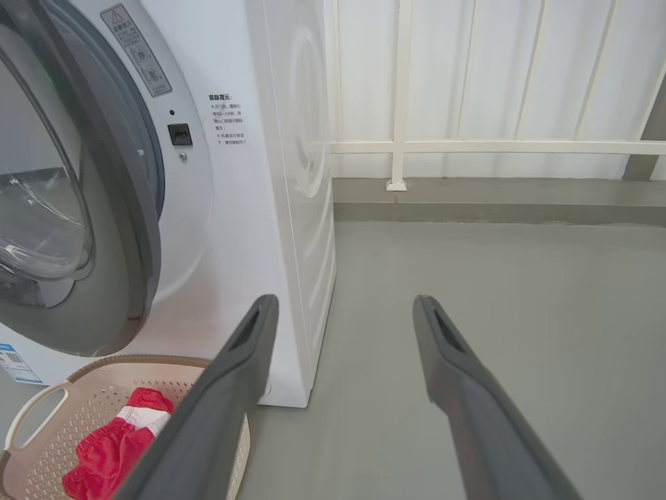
How far is the spot at (617, 333) from me, looking through this camera?
(A) 29 inches (B) 15 inches
A
Estimate the extra distance from the camera to the spot at (526, 44) compared with the spot at (211, 294).
(A) 28 inches (B) 86 inches (C) 49 inches
A
What's the range from the camera to the spot at (465, 55)?
(A) 26 inches (B) 91 inches (C) 14 inches (D) 49 inches
D
Checking: how far is the spot at (146, 236) from my camera right now?
(A) 12 inches (B) 21 inches (C) 38 inches
A
How far off is the spot at (525, 48) from whoever took this picture?
(A) 47 inches (B) 171 inches (C) 25 inches (D) 90 inches
A
